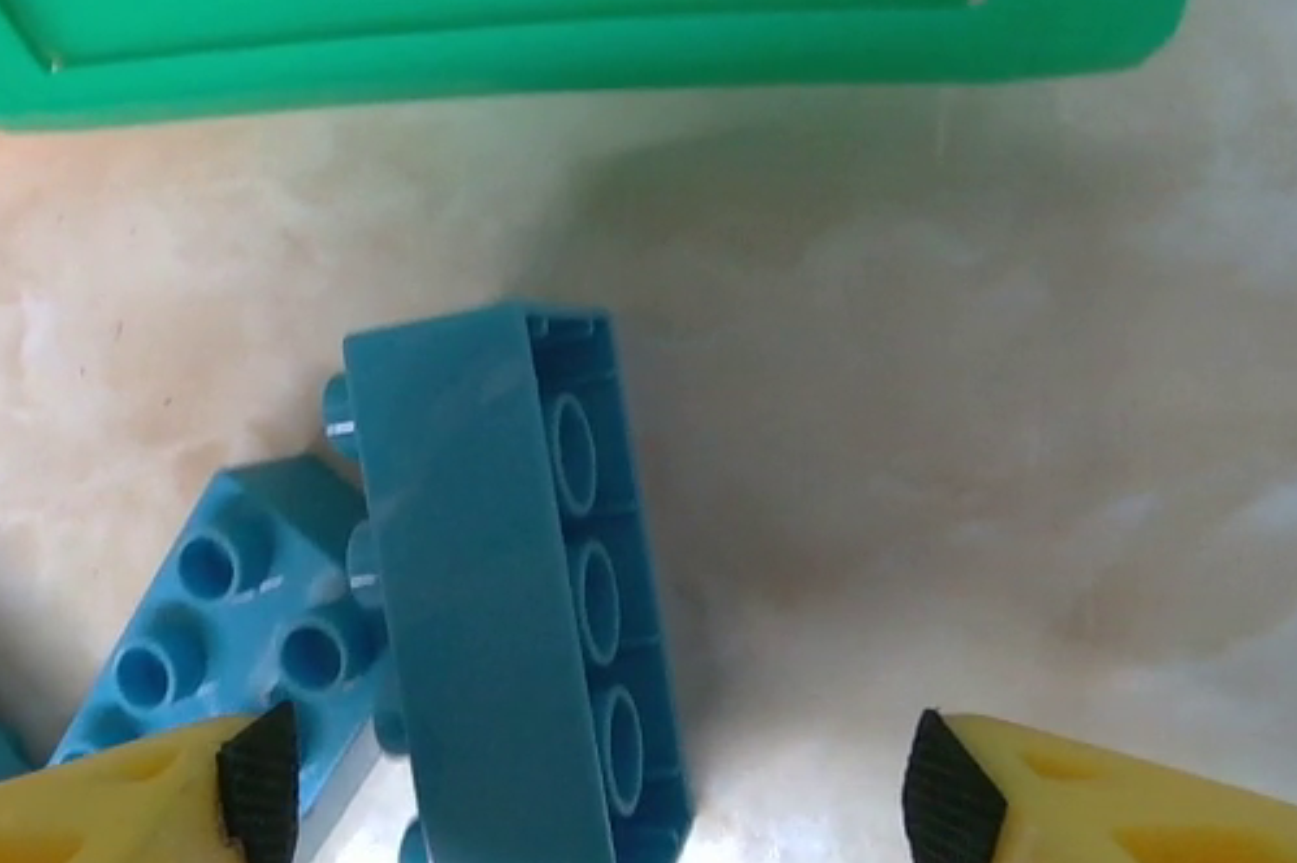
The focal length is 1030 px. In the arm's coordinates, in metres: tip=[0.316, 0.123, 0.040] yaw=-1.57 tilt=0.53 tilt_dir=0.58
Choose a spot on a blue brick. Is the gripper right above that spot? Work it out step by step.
Blue brick: at (528, 632)
Where the gripper would land: (604, 761)
Gap right in the picture ≈ -0.007 m
Gap up in the picture ≈ 0.012 m
Picture right, in the arm's axes = (cos(yaw), sin(yaw)) = (cos(-1.57), sin(-1.57)) = (0.001, -1.000)
Picture up, in the arm's axes = (-sin(yaw), cos(yaw)) = (1.000, 0.001)
Move = gap right × picture right + gap up × picture up = -0.007 × (0.001, -1.000) + 0.012 × (1.000, 0.001) = (0.012, 0.007) m
New position = tip + move = (0.316, 0.123) + (0.012, 0.007) = (0.328, 0.130) m
Distance to move = √(0.012² + 0.007²) = 0.014 m
Lined up (within 0.02 m)? 0.014 < 0.02, so yes
